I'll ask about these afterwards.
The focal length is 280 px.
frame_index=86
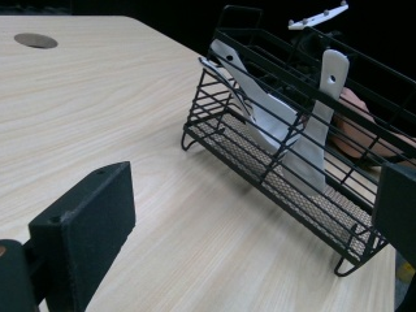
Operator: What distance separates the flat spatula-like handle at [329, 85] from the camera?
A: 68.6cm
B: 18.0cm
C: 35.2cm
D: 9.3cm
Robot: B
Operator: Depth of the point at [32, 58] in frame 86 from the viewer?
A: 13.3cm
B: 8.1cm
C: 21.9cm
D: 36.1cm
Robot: D
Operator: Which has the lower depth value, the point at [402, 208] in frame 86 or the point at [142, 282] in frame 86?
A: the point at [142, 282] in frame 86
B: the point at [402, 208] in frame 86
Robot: B
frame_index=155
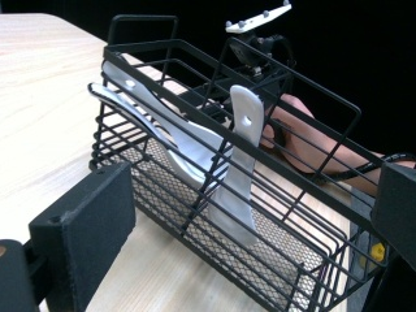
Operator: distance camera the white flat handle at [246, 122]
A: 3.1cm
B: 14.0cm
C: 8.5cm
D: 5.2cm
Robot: B
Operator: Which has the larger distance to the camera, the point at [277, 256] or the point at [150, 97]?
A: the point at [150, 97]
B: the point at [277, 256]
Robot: B
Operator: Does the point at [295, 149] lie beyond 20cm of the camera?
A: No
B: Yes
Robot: B
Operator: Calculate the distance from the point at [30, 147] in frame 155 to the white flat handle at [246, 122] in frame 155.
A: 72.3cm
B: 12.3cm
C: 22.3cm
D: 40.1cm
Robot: C
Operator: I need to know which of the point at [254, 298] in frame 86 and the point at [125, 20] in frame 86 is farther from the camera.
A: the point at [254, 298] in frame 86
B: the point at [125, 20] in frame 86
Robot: B
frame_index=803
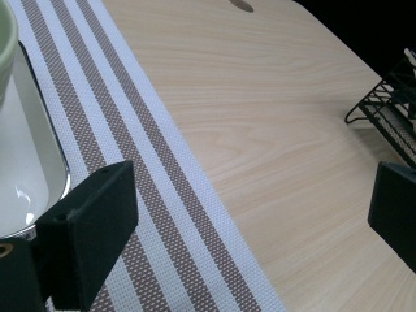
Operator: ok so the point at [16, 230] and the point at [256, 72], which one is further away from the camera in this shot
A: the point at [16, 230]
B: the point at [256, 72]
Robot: B
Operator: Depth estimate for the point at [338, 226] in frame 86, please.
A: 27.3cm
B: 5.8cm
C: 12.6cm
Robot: A
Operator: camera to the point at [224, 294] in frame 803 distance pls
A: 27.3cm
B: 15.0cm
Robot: B
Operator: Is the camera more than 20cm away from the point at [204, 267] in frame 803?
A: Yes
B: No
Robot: B
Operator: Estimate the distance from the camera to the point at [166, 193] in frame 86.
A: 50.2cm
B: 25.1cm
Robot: B
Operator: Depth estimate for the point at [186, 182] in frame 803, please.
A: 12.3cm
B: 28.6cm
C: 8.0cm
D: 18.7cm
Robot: D
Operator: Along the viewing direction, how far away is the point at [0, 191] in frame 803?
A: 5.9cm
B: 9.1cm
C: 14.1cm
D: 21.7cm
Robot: C
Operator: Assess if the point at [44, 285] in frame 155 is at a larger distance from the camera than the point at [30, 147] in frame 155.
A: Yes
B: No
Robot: B
